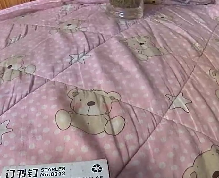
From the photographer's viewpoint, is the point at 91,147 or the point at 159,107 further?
the point at 159,107

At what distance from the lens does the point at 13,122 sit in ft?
0.536

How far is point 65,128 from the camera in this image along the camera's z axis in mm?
160

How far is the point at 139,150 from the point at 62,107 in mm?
80

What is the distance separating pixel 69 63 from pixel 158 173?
155mm

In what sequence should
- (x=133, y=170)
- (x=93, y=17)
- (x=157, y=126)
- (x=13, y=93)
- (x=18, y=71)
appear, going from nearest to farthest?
(x=133, y=170)
(x=157, y=126)
(x=13, y=93)
(x=18, y=71)
(x=93, y=17)

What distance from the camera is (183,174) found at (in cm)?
13.4

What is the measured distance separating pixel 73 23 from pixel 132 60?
0.141 meters

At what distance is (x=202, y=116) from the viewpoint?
0.178 meters

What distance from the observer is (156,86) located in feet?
0.666

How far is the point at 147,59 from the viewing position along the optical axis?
0.239 meters

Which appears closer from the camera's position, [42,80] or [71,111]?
[71,111]

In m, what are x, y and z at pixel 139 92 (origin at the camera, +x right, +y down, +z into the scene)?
(0.029, 0.002, 0.195)

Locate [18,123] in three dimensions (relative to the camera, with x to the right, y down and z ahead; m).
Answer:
(-0.082, 0.030, 0.162)

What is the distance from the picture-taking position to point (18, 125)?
0.527ft

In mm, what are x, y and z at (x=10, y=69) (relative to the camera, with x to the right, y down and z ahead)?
(-119, -28, 224)

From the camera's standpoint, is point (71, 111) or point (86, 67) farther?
point (86, 67)

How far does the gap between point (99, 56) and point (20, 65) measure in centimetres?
9.8

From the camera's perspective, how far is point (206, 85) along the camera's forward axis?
0.212m

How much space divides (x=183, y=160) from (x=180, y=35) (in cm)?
21.8

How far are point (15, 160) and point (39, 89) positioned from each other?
8.2 cm

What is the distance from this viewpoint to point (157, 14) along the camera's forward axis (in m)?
0.361

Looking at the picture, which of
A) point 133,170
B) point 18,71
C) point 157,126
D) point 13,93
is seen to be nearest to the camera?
point 133,170
